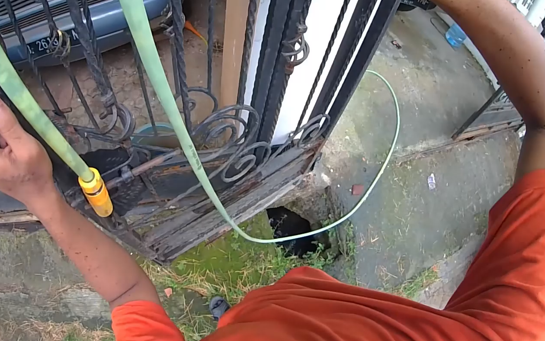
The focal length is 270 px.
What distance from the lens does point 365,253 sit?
157.0cm

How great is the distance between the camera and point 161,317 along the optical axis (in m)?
0.300

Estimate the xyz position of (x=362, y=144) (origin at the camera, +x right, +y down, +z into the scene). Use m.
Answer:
(0.622, -0.169, 1.749)

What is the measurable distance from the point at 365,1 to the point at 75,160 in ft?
2.306

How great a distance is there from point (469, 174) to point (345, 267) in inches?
62.44

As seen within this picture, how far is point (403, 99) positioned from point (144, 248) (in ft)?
6.955

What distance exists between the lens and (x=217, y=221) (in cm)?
103.9

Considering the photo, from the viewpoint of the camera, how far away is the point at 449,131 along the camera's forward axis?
207.3 centimetres

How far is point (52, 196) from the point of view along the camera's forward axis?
0.189m

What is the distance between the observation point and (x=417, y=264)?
162.8cm

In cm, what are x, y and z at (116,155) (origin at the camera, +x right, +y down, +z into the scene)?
(-24.8, -2.0, 37.2)

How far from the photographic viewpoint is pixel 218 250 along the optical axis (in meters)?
1.474

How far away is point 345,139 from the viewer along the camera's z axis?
1714 mm

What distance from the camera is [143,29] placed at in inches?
7.69

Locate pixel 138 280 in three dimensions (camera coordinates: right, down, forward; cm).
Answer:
(-19.7, 17.0, 33.7)
